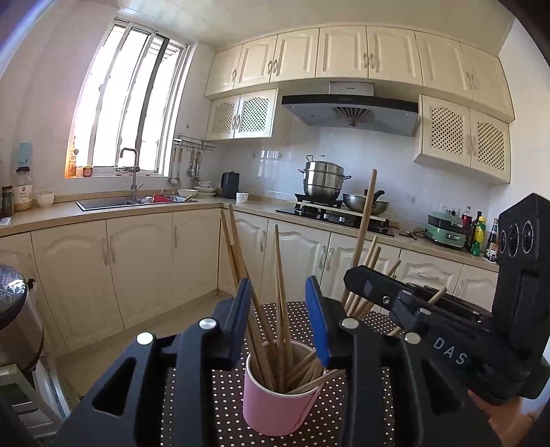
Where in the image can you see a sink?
(113, 203)

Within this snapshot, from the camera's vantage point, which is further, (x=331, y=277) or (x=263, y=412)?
(x=331, y=277)

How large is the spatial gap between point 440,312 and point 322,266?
116.2cm

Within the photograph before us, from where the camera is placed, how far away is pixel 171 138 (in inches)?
63.57

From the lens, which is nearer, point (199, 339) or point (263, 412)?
point (199, 339)

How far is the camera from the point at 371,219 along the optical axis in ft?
4.01

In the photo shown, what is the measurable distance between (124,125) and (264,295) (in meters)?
1.78

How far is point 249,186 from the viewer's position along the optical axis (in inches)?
83.77

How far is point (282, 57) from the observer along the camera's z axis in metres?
1.28

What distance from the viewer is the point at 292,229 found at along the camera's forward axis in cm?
127.8

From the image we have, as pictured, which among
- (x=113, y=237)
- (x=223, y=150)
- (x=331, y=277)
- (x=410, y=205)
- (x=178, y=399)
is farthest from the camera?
(x=223, y=150)

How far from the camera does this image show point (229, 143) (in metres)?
1.99

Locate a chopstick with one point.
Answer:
[278, 262]

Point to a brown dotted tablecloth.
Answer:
(333, 412)

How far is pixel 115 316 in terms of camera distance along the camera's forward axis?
2.819 ft

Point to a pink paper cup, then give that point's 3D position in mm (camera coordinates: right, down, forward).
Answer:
(275, 402), at (-1, 148, 137)

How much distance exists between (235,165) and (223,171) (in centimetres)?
16.5

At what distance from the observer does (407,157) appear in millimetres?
1348

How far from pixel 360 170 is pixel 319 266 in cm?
87.9

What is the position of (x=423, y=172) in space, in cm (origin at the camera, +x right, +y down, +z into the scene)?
(113.1, -44.8, 130.1)

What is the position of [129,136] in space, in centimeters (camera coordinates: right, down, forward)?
(-123.5, -78.8, 133.0)
